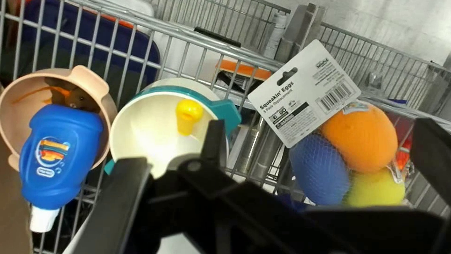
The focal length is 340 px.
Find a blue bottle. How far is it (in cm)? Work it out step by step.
Location: (59, 150)
Endpoints: (35, 231), (71, 108)
Span in pixels = √((71 - 35)² + (231 - 108)²) = 128 px
True span ≈ 12.9 cm
Distance = focal length · true span / span in pixels = 340 · 12.9 / 128 = 34.3 cm
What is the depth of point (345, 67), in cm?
102.4
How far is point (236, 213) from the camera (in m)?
0.086
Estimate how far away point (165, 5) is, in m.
1.010
